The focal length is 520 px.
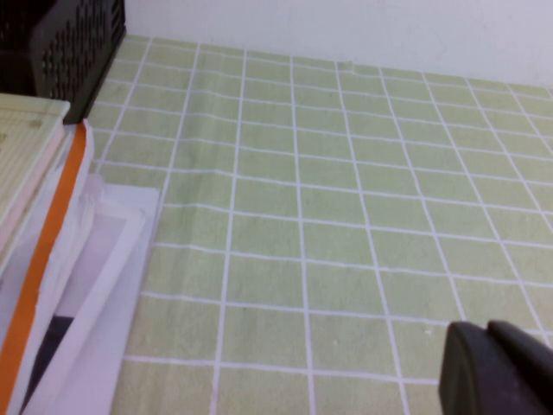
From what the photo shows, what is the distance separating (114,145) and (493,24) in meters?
0.418

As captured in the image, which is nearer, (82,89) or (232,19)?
(82,89)

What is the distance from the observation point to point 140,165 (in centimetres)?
38.7

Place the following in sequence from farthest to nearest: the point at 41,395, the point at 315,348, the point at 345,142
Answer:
the point at 345,142, the point at 315,348, the point at 41,395

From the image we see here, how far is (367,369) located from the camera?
298 millimetres

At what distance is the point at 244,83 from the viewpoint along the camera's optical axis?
0.505 metres

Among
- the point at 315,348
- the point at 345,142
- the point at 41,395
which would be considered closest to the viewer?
the point at 41,395

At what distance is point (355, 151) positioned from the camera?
17.94 inches

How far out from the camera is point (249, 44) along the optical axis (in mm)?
555

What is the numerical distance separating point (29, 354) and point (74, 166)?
10.2 cm

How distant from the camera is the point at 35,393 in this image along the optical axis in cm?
21.7

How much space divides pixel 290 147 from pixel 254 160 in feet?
0.132

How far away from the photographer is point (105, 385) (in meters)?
0.256

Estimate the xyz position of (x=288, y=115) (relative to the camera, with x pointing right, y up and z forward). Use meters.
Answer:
(0.017, 0.090, 0.479)

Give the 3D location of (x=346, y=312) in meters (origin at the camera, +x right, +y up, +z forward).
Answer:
(0.048, -0.062, 0.326)

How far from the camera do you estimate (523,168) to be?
1.577ft

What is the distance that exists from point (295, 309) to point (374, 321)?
0.163ft

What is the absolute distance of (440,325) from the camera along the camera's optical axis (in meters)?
0.330

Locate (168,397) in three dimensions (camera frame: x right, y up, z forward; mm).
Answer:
(-51, -93, 265)

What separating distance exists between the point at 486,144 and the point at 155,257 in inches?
13.40

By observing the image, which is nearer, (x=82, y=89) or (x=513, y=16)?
(x=82, y=89)

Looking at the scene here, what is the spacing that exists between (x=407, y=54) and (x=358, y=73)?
6.2 cm

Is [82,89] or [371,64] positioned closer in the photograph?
[82,89]
